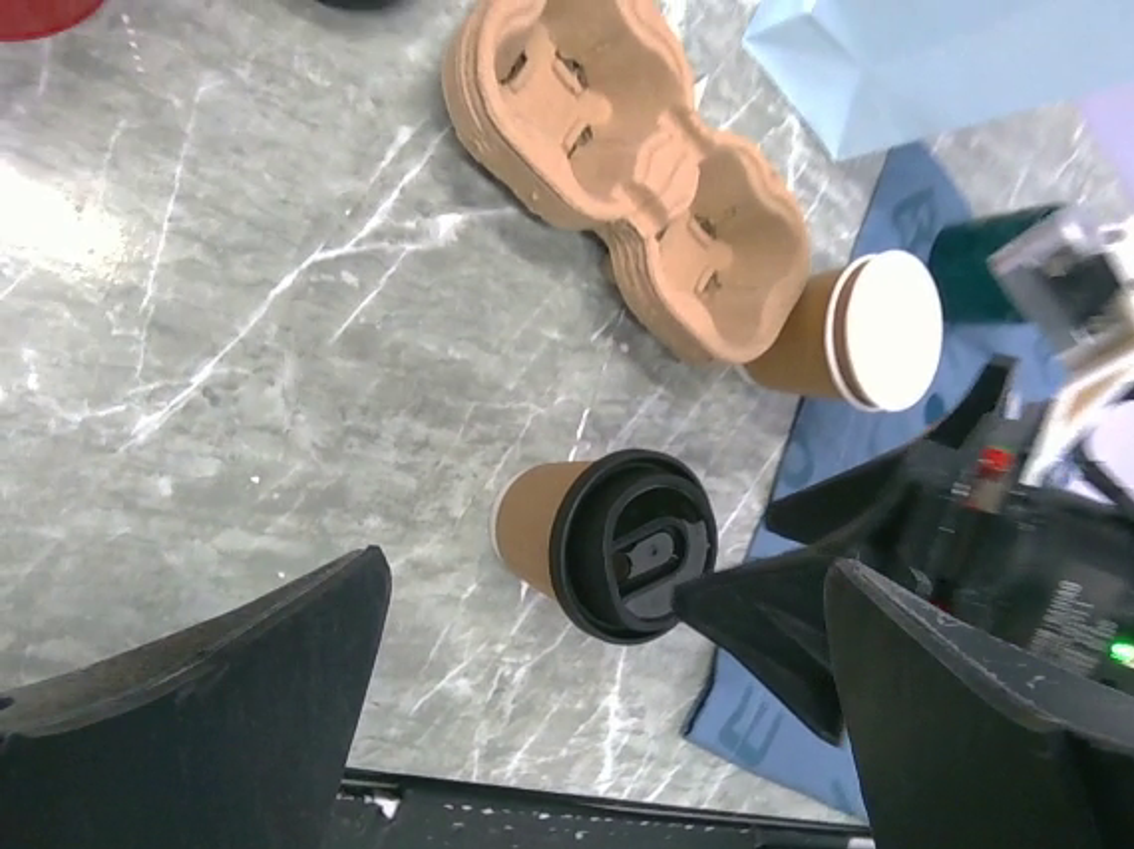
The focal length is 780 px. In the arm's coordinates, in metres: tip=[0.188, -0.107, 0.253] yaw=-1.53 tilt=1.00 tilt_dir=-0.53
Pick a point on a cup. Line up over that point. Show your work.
Cup: pixel (611, 531)
Spot straight below the gripper: (260, 475)
Error right in the image ≈ 0.110 m
Error up in the image ≈ -0.021 m
Image right, in the arm's axes = (cos(yaw), sin(yaw)) = (cos(-1.53), sin(-1.53)) = (0.041, -0.999)
Image up, in the arm's axes = (-sin(yaw), cos(yaw)) = (0.999, 0.041)
Move = error right * image right + error up * image up = 0.110 * (0.041, -0.999) + (-0.021) * (0.999, 0.041) = (-0.016, -0.111) m
New position = tip + move = (0.188, -0.107) + (-0.016, -0.111) = (0.172, -0.218) m
Length of the move = sqrt((-0.016)^2 + (-0.111)^2) = 0.112 m
Lined up already (within 0.02 m)? 0.112 >= 0.02, so no
